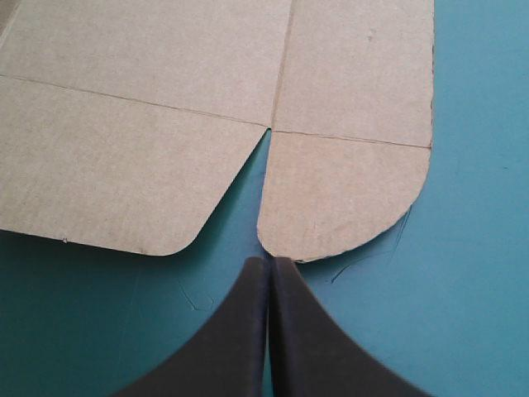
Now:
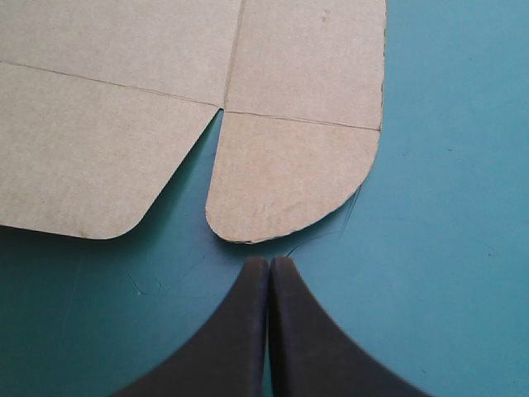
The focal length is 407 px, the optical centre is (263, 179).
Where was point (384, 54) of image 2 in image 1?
[433, 71]
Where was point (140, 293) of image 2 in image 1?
[195, 308]
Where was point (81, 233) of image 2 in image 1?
[141, 250]
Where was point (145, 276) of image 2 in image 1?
[199, 292]
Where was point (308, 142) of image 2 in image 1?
[357, 161]
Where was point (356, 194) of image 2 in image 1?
[408, 214]
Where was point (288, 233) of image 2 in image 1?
[340, 253]
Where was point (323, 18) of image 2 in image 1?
[369, 37]
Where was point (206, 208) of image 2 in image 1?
[257, 226]
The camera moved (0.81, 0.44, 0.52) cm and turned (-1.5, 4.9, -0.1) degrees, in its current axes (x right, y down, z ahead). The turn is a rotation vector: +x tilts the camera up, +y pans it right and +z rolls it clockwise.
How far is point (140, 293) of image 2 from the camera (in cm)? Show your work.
In image 1: (195, 308)
Lens distortion: small
Without the rotation = (195, 308) rotated by (1.5, -4.9, 0.1) degrees = (159, 298)
Parallax in x = 159 − 140 = 19 px
Pixels from centre = 159 − 263 = -104 px
Depth = (focal length × move right − pixels from centre × move ahead) / parallax = (407 × 0.81 − (-104) × 0.52) / 19 = (329.67 − (-54.08)) / 19 = 383.75 / 19 = 20.2 cm
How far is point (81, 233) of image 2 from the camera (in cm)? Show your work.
In image 1: (141, 250)
Lens distortion: small
Without the rotation = (141, 250) rotated by (1.5, -4.9, 0.1) degrees = (102, 241)
Parallax in x = 102 − 81 = 21 px
Pixels from centre = 102 − 263 = -161 px
Depth = (focal length × move right − pixels from centre × move ahead) / parallax = (407 × 0.81 − (-161) × 0.52) / 21 = (329.67 − (-83.72)) / 21 = 413.39 / 21 = 19.7 cm
